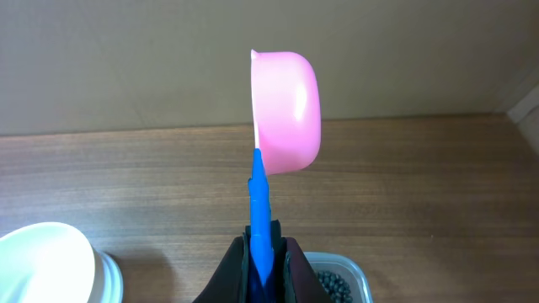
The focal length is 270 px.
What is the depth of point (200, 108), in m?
0.541
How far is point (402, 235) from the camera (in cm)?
43.7
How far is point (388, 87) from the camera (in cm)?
51.6
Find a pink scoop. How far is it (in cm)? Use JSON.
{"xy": [283, 79], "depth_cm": 12.4}
